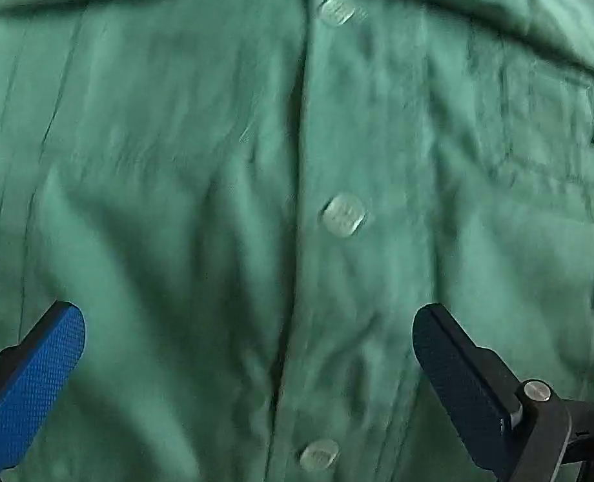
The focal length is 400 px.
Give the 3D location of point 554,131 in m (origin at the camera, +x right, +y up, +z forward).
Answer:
(0.170, 0.063, 0.213)

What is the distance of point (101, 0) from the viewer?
0.188 metres

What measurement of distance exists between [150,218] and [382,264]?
0.114 meters

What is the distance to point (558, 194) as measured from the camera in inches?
8.36

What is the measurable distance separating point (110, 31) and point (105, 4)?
0.071 feet

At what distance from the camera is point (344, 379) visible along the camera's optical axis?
0.598 ft

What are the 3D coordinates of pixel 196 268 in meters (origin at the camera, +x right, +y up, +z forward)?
(-0.047, -0.014, 0.182)

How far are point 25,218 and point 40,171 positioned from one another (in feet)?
0.090

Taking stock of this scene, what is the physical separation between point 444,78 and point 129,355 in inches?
8.87

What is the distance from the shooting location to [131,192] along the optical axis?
0.604 feet

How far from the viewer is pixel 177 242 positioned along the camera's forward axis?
0.183 metres

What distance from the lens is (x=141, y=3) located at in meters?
0.191

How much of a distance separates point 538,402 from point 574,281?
0.189 meters

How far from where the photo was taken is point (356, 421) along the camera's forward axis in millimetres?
181

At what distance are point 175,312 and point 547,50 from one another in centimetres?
27.9

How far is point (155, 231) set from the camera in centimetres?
18.3

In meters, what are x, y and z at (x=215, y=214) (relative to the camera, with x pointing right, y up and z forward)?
(-0.038, 0.012, 0.183)

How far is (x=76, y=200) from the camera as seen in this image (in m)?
0.182
